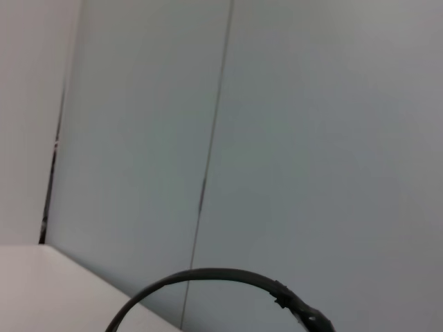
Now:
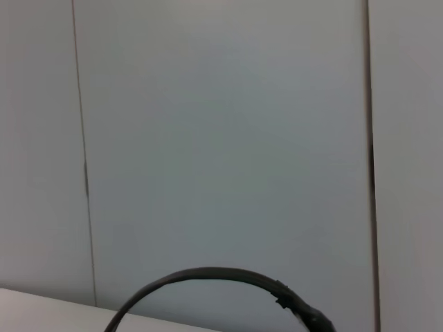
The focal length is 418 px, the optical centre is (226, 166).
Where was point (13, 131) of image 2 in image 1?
[144, 127]
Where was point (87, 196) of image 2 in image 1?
[199, 212]
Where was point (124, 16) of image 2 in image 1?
[285, 32]
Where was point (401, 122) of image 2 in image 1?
out of view
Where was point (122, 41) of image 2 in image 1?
[275, 58]
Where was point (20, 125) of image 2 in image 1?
[152, 123]
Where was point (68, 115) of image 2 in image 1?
[200, 125]
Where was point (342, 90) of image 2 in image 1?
out of view
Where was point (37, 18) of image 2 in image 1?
[193, 19]
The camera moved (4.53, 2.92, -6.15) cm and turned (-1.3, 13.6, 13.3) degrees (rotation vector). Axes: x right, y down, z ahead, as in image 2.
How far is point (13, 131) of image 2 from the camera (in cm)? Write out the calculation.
Match in image 1: (144, 127)
Lens distortion: small
Without the rotation = (144, 127) rotated by (1.3, -13.6, -13.3) degrees = (26, 148)
Shift in y = 148 - 131 = 17 px
Pixels from centre = 148 - 166 = -18 px
Depth = (focal length × move down - pixels from centre × move ahead) / shift = (418 × 2.92 - (-18) × (-6.15)) / 17 = (1220.56 - 110.7) / 17 = 1109.86 / 17 = 65.3 cm
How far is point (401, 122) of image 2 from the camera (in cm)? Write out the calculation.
Match in image 1: out of view, so can't triangulate
Depth ≈ 39.4 cm
